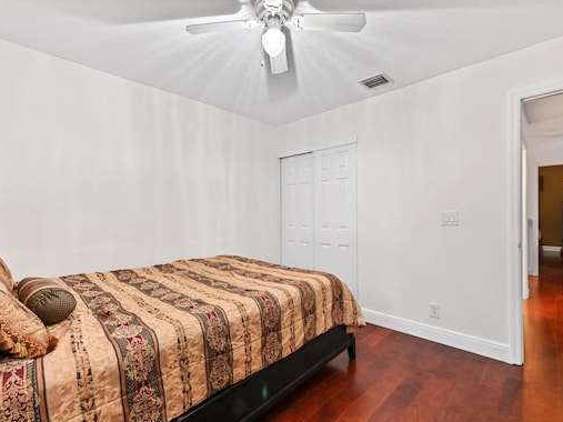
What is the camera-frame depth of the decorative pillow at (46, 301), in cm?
133.9
